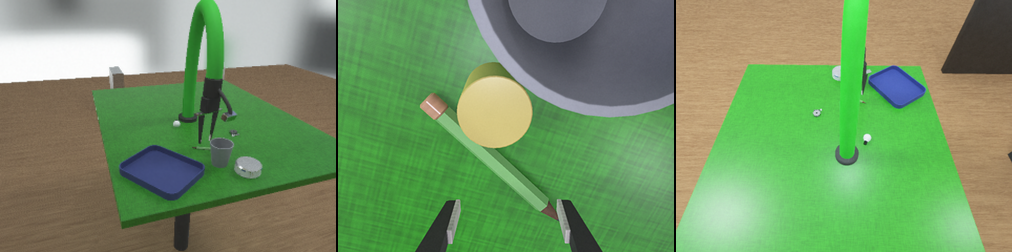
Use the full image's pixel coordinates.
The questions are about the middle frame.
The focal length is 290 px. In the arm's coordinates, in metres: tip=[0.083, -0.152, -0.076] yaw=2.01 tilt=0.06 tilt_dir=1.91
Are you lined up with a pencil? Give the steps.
Pencil: pixel (488, 156)
Spot straight below the gripper: (506, 181)
Error right in the picture ≈ -0.009 m
Error up in the picture ≈ 0.015 m
Picture right, in the arm's axes = (cos(yaw), sin(yaw)) = (cos(2.01), sin(2.01)) = (-0.425, 0.905)
Picture up, in the arm's axes = (-sin(yaw), cos(yaw)) = (-0.905, -0.425)
Move = error right × picture right + error up × picture up = -0.009 × (-0.425, 0.905) + 0.015 × (-0.905, -0.425) = (-0.010, -0.015) m
New position = tip + move = (0.083, -0.152) + (-0.010, -0.015) = (0.073, -0.167) m
Distance to move = √((-0.010)² + (-0.015)²) = 0.018 m
Lined up (within 0.02 m)? 0.018 < 0.02, so yes
